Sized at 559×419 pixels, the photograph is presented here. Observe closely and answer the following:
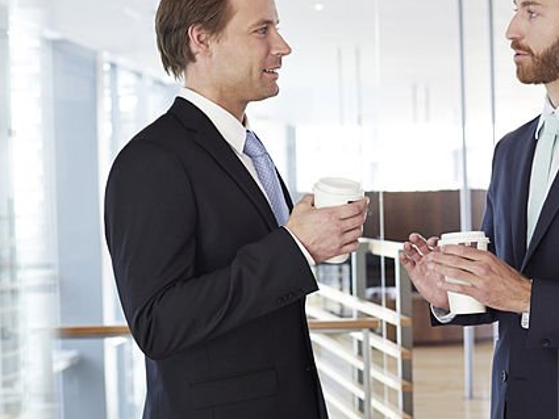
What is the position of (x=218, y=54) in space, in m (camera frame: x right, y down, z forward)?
(-0.10, -0.25, 1.77)

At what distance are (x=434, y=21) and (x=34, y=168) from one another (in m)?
6.35

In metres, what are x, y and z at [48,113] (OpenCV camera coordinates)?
(-0.65, -0.27, 3.18)

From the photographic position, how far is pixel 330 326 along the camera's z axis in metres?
3.49

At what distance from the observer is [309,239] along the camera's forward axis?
5.22 feet

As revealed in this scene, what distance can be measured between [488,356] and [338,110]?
5.98 metres

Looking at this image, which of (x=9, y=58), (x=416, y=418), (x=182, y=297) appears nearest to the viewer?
(x=182, y=297)

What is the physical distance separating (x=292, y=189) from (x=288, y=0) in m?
0.58

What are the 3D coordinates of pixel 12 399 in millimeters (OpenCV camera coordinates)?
(-622, 450, 2598)

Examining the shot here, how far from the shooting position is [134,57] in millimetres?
3267

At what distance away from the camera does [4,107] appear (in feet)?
8.58

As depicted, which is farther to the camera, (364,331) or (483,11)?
(483,11)

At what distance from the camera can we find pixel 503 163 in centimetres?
196

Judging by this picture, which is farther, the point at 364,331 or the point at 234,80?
the point at 364,331

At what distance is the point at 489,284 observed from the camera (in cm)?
165

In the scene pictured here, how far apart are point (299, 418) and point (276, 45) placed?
2.02 feet

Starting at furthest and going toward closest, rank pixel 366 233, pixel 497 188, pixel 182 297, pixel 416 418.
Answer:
pixel 416 418 > pixel 366 233 > pixel 497 188 > pixel 182 297

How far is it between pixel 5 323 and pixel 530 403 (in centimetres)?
133

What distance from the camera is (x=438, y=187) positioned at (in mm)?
12018

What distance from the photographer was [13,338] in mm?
2593

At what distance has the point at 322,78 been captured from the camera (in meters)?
3.34

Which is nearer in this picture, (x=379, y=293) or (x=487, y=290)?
(x=487, y=290)

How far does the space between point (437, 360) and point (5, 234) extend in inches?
268
